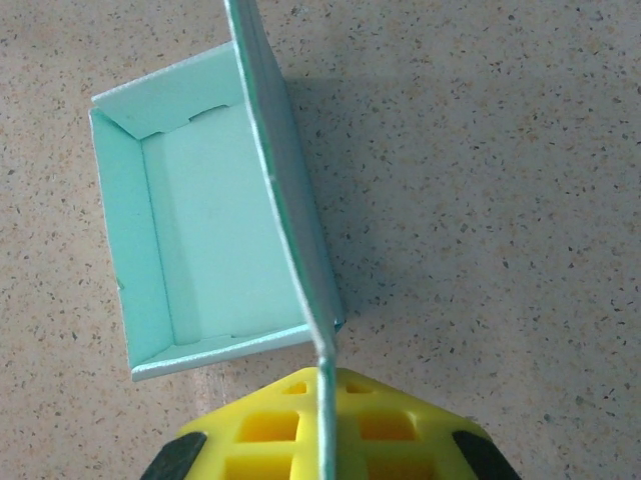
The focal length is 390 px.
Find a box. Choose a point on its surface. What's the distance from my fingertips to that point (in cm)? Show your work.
Where the fingertips would meet: pixel (327, 389), depth ≈ 9.3 cm
Box: pixel (221, 264), depth ≈ 22.9 cm
Ahead = object depth - fingertip depth = 22.9 - 9.3 = 13.6 cm
Right of the fingertips ≈ -6.0 cm
Down from the fingertips ≈ -2.3 cm
Straight-line distance = sqrt(ahead^2 + right^2 + down^2) = sqrt(13.6^2 + (-6.0)^2 + (-2.3)^2) = 15.0 cm
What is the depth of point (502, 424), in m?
0.195
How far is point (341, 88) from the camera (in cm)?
23.1
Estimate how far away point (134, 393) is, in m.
0.234
